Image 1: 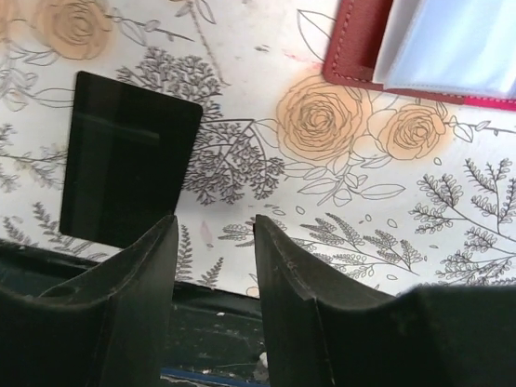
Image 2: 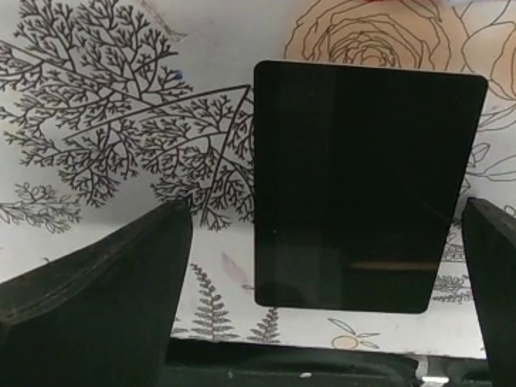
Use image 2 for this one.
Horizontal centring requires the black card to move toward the left.
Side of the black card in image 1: left.
